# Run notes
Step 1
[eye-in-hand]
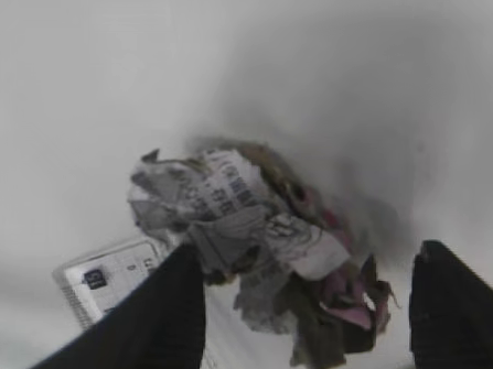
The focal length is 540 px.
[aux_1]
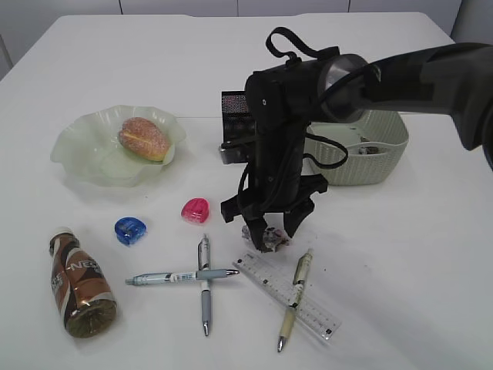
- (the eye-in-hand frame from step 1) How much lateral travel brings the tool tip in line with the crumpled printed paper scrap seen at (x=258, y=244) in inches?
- 0.4 in to the left
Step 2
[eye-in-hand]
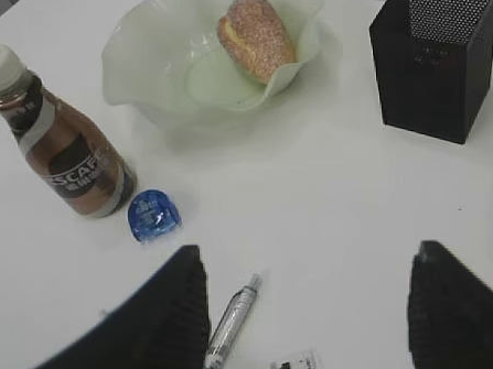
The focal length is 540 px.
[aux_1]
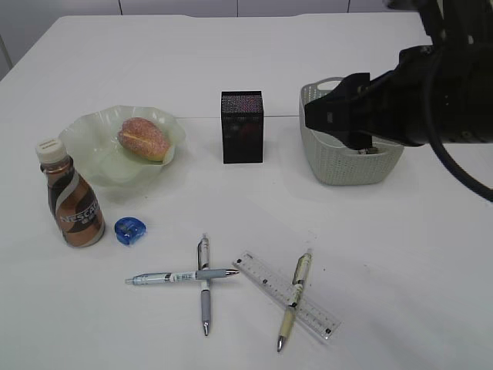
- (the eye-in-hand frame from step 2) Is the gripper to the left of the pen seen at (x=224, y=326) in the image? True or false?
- False
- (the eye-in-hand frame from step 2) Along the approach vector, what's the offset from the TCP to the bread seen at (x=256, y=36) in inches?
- 15.3 in
